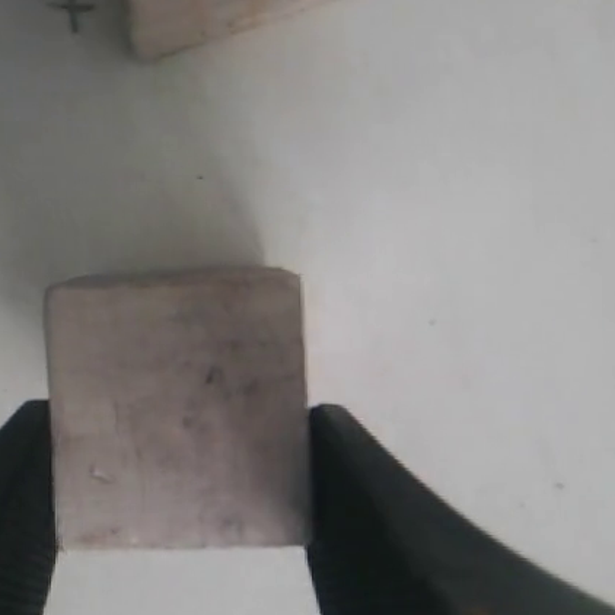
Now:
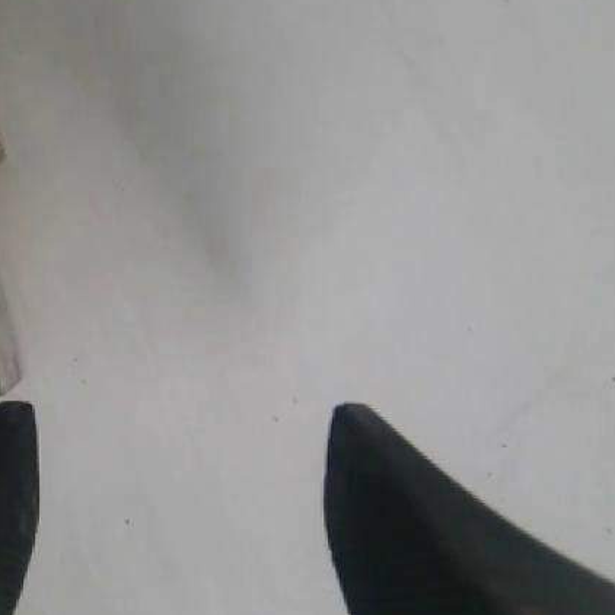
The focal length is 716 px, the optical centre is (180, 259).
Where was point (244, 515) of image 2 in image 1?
[550, 317]
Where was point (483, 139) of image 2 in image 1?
out of view
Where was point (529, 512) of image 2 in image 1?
out of view
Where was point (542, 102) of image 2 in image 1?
out of view
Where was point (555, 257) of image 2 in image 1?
out of view
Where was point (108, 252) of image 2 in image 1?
[436, 42]
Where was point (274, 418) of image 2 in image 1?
[591, 226]
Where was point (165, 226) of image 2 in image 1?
[497, 19]
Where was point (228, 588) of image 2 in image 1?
[527, 384]
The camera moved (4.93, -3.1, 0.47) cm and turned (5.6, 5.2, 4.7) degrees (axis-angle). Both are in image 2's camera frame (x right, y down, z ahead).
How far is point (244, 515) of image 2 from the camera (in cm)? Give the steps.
Match in image 1: (550, 317)
Lens distortion: small
With the camera's turn undone = (550, 317) rotated by (-5.6, -5.2, -4.7) degrees = (481, 357)
Shift in x = 481 - 244 = 237 px
Pixels from centre = 481 - 180 = 301 px
Depth = (focal length * move right - pixels from centre * move ahead) / shift = (716 * 4.93 - 301 * 0.47) / 237 = (3529.88 - 141.47) / 237 = 3388.41 / 237 = 14.3 cm
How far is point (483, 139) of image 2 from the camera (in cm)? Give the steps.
Match in image 1: out of view, so can't triangulate
Depth ≈ 15.8 cm
